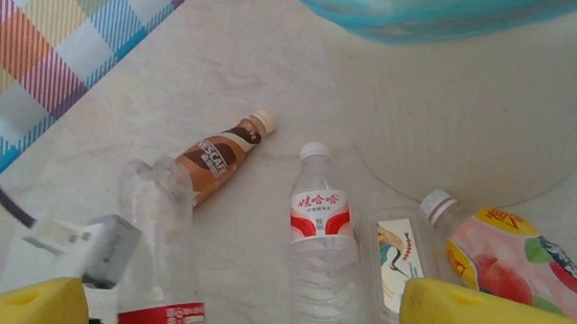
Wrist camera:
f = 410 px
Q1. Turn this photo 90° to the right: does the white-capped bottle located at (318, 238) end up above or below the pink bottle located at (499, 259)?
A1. above

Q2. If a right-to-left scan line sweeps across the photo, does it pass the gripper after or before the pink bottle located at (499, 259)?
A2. after

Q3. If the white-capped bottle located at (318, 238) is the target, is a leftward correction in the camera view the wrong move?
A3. yes

